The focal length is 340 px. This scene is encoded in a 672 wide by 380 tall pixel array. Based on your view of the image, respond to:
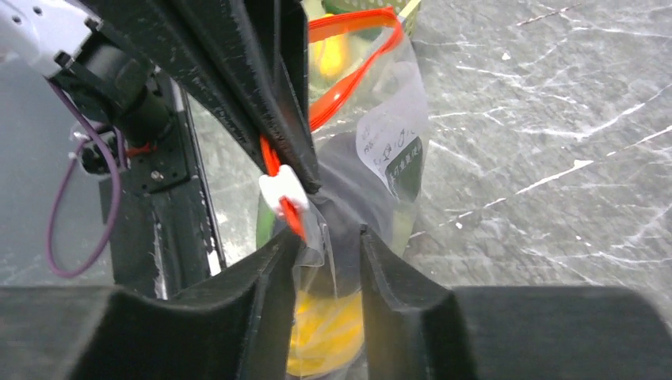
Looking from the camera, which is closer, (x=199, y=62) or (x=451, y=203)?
(x=199, y=62)

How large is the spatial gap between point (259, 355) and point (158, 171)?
0.424 meters

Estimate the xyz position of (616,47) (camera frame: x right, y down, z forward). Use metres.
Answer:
(0.370, -0.191, 0.459)

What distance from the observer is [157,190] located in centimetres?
42.6

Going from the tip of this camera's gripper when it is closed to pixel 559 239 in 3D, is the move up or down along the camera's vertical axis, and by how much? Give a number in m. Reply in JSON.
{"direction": "down", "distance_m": 0.035}

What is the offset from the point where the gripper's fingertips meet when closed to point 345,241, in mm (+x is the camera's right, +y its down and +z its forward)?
(8, 7, 21)

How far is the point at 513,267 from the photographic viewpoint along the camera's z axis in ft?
1.154

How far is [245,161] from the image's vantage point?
0.440m

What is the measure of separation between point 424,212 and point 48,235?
45.3 cm

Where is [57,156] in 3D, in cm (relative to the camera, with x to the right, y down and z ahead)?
(-39.3, -4.4, 46.9)

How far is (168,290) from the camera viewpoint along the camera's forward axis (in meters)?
0.374

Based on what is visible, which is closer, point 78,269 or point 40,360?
point 40,360

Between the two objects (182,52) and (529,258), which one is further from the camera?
(529,258)

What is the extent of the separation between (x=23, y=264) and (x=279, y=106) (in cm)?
47.4

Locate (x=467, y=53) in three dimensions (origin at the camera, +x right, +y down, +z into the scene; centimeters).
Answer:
(17.5, -18.9, 48.0)

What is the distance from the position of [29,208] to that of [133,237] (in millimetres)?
161

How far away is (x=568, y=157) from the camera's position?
15.64 inches

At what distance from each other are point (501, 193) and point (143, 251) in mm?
415

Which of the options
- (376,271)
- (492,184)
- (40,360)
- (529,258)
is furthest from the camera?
(492,184)

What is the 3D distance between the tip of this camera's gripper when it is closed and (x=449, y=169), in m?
0.292

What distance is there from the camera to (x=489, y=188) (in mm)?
391

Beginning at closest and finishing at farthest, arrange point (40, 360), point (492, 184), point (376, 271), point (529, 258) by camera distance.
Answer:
1. point (40, 360)
2. point (376, 271)
3. point (529, 258)
4. point (492, 184)

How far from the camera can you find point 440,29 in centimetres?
50.4

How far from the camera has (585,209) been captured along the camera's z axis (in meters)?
0.369

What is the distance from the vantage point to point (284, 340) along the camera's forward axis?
0.100 meters

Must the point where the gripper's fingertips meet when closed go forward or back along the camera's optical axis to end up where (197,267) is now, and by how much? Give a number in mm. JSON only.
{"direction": "forward", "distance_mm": 234}

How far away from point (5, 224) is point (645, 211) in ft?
2.466
